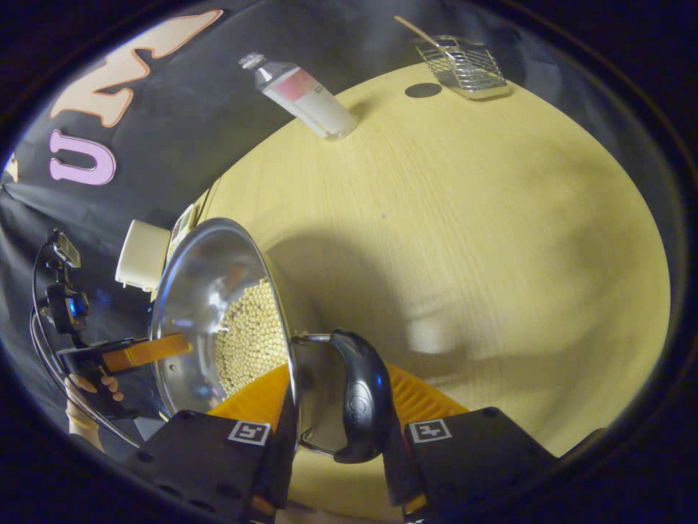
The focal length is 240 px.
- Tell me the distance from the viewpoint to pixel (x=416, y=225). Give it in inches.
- 7.5 in
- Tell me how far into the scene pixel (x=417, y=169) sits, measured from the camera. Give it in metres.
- 0.207 m
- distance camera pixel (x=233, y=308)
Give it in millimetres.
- 246 mm
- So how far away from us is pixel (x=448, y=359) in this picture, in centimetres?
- 14.5 cm
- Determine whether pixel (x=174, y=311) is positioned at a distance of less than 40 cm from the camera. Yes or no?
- yes
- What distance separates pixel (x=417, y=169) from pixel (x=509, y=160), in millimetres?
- 94 mm
